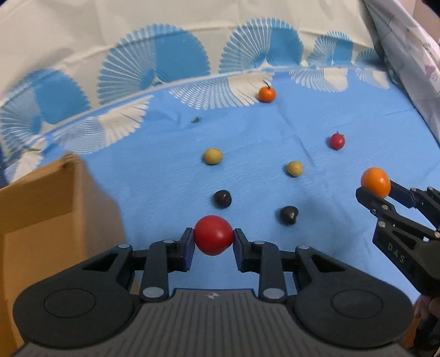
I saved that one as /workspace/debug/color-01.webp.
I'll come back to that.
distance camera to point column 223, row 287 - 23.3cm.
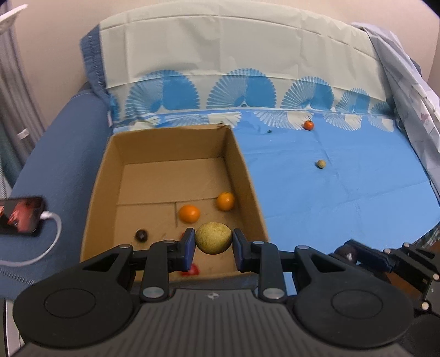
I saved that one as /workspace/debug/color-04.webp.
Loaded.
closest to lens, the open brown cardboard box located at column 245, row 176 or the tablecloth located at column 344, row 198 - The open brown cardboard box.
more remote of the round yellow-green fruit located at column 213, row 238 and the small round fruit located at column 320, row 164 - The small round fruit.
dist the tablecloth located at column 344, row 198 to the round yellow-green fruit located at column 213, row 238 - 49.6cm.
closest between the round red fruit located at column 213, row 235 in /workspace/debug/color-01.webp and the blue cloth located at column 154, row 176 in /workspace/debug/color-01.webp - The round red fruit.
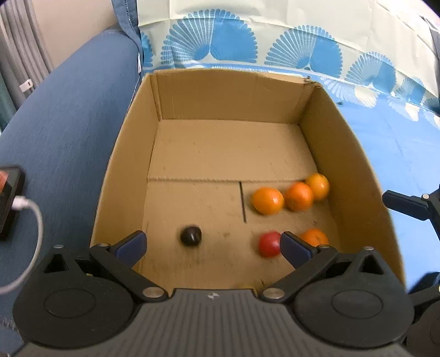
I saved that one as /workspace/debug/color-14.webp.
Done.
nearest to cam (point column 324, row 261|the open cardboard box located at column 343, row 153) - Point column 324, row 261.
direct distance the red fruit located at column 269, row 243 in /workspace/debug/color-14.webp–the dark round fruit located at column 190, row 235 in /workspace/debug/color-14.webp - 8.9cm.
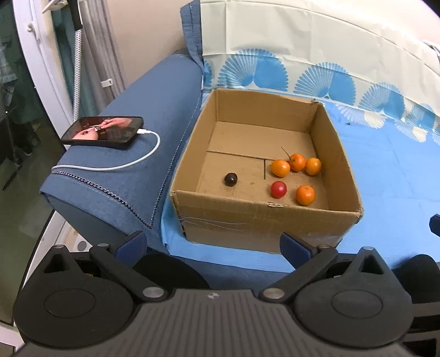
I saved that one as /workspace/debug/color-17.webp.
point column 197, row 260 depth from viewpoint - 34.0cm.
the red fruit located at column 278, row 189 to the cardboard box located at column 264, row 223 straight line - 11.0cm.
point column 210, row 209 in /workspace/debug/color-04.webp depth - 43.0cm.
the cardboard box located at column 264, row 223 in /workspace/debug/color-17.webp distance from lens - 27.8cm.
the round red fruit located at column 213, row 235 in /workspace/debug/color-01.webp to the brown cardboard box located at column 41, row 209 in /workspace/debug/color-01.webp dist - 27.8cm.
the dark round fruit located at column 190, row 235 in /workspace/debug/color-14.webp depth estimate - 22.4cm.
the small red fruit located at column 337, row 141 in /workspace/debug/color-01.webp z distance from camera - 32.9cm.
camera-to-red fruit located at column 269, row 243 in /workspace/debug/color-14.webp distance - 21.7cm.
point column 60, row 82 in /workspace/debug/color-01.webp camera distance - 31.0cm.
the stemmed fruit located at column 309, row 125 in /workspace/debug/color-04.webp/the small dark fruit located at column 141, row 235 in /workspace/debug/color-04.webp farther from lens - The stemmed fruit.
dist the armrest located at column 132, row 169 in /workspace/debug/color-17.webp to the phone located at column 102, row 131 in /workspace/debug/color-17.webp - 9.5cm.
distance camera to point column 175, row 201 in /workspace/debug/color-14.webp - 26.9cm.
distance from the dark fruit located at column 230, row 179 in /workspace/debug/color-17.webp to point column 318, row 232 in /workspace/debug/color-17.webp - 18.9cm.
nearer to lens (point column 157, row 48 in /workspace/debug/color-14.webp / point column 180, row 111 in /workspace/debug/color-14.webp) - Point column 180, row 111 in /workspace/debug/color-14.webp.
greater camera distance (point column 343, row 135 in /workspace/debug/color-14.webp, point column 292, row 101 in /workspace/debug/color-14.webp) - Point column 292, row 101 in /workspace/debug/color-14.webp.
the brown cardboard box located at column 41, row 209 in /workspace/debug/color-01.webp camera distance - 22.6cm.
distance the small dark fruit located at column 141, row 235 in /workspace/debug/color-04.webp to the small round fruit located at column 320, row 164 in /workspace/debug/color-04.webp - 51.4cm.
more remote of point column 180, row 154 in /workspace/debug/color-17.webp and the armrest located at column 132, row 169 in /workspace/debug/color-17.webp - Point column 180, row 154 in /workspace/debug/color-17.webp.
